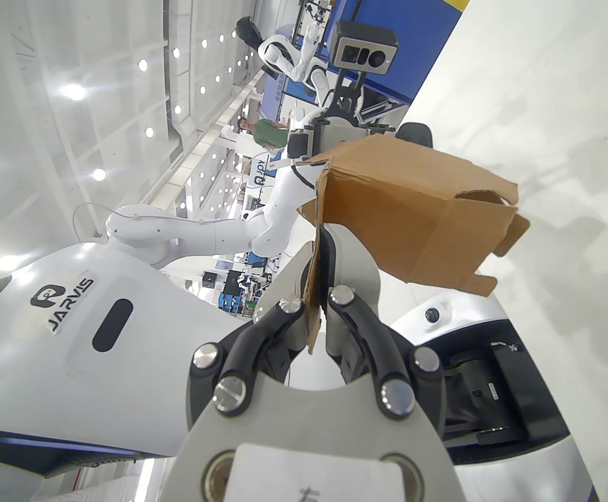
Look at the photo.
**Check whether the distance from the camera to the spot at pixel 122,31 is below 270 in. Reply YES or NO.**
YES.

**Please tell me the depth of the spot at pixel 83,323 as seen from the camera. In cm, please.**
23.9 cm.

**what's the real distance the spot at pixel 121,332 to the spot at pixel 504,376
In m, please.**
0.792 m.

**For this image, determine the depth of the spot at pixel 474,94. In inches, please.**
15.4 in.

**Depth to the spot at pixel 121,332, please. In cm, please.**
27.2 cm.

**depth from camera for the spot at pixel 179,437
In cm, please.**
28.2 cm.

